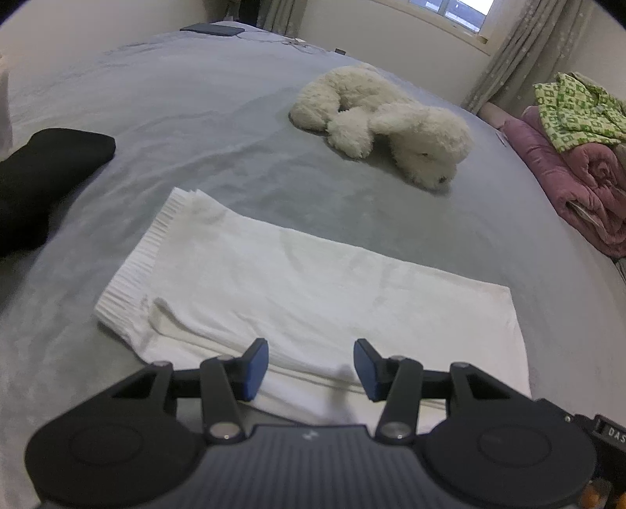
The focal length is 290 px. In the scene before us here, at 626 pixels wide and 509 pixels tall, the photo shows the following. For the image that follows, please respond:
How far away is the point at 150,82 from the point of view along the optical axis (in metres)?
0.395

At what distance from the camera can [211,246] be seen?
19.5 centimetres

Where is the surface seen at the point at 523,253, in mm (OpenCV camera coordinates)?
(338, -30, 372)

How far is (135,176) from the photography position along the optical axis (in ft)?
0.781

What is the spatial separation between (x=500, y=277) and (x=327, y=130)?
0.991ft

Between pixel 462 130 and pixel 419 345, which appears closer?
pixel 419 345

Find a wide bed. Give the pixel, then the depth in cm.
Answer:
(204, 118), 33.7 cm

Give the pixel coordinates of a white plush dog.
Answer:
(384, 125)

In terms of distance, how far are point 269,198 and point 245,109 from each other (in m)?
0.218

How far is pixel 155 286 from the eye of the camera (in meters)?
0.163

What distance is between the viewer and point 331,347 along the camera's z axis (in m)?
0.184

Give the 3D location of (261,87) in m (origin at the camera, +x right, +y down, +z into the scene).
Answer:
(-0.094, -0.349, 0.464)

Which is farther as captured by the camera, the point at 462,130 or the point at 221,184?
the point at 462,130

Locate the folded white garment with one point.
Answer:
(313,290)

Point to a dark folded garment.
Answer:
(43, 172)

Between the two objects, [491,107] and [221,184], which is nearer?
[221,184]

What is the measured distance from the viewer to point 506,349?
23.3 cm

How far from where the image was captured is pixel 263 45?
2.607 feet

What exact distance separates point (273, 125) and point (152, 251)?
0.281 metres

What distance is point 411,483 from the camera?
4.3 cm

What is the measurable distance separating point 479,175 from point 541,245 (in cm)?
19.3
